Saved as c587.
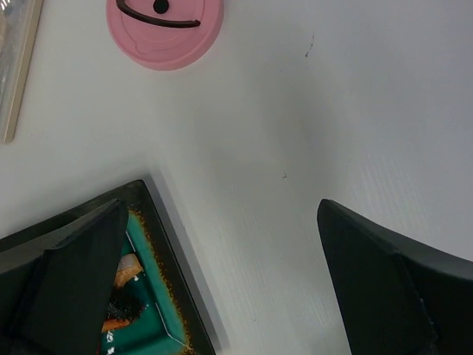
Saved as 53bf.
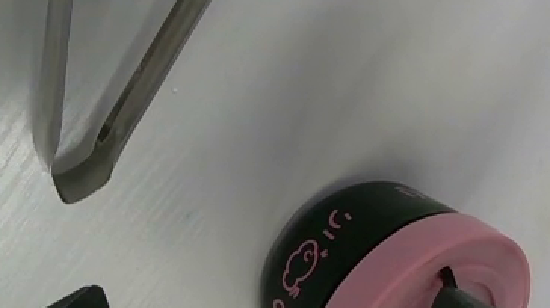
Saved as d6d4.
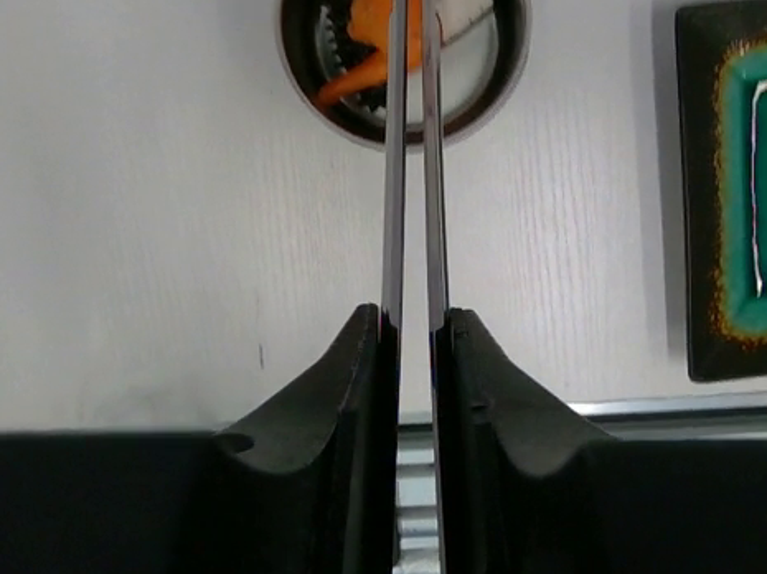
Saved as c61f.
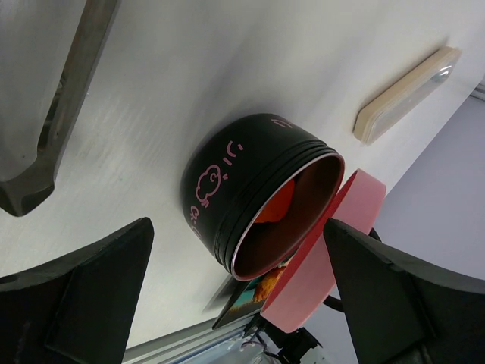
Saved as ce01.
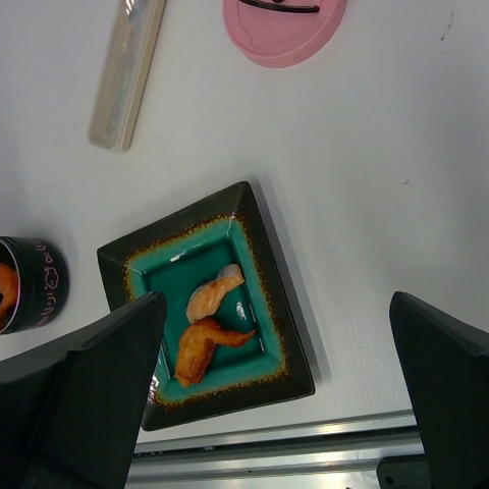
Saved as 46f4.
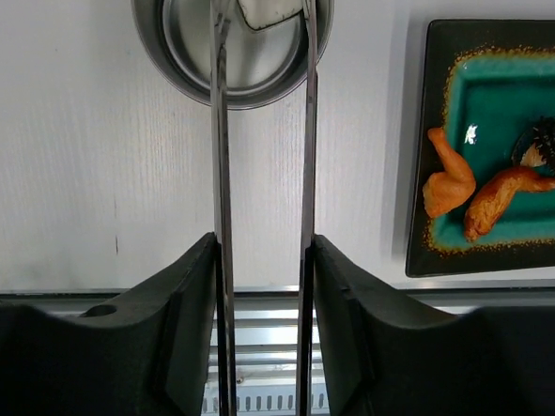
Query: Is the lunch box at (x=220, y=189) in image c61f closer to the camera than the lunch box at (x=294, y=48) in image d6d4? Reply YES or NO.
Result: YES
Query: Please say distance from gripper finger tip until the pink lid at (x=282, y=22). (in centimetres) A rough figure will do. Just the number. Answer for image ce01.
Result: 31
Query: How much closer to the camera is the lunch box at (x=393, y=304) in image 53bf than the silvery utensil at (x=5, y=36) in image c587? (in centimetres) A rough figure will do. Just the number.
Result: 13
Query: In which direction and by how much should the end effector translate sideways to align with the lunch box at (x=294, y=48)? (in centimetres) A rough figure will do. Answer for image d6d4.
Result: 7 to the left
